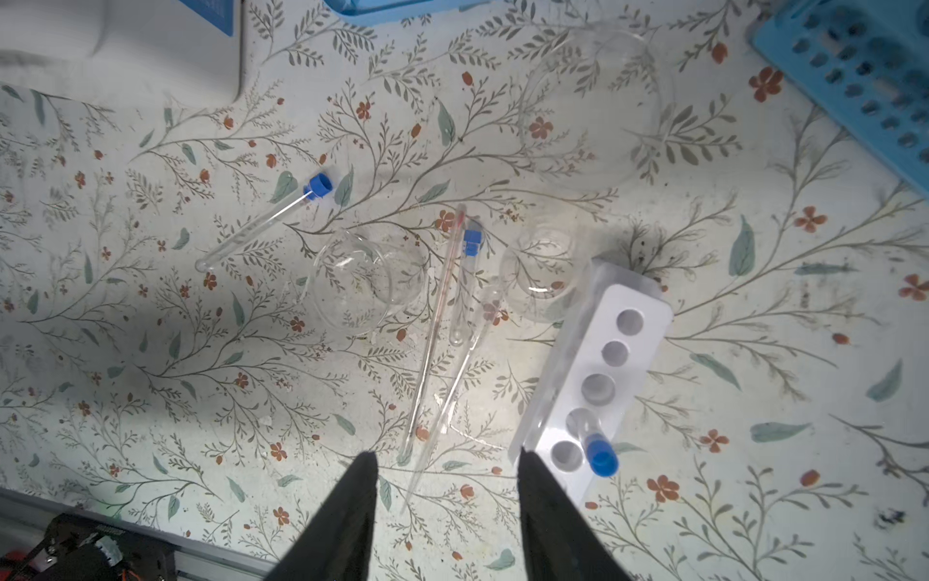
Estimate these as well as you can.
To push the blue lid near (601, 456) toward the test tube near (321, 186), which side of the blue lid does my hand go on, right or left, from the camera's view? right
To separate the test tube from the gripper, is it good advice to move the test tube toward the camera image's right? no
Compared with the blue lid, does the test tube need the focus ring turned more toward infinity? yes
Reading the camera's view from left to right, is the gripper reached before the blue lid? yes
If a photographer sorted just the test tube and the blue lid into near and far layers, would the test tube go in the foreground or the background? the background
